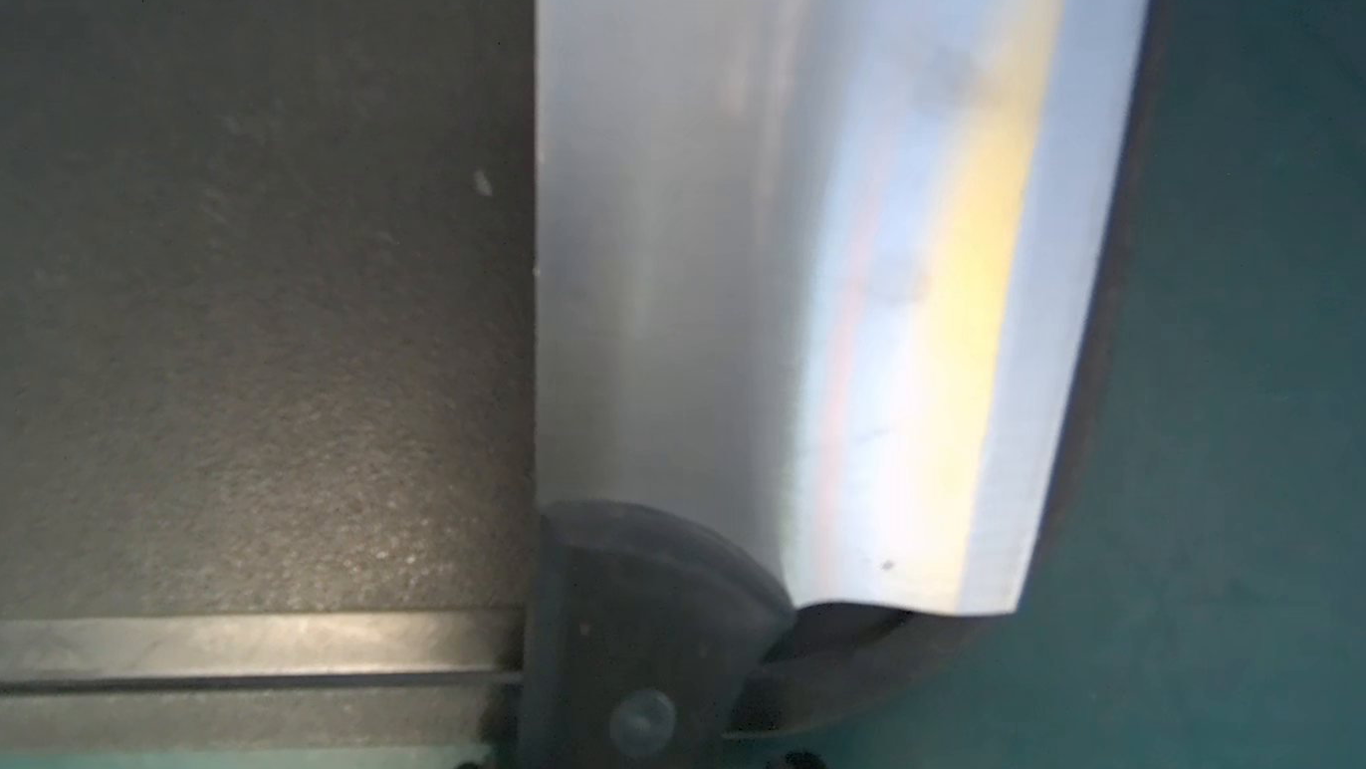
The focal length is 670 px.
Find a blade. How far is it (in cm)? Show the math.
Position in the image: (841, 46)
Edge pixels: (538, 238), (1101, 238)
Size in the image = 1101 − 538 = 563 px
Physical size ≈ 6.8 cm
Depth = focal length × physical size ÷ size in the image = 670 × 6.8 ÷ 563 = 8.1 cm
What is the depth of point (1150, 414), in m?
0.09
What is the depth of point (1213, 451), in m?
0.09
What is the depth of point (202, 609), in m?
0.09
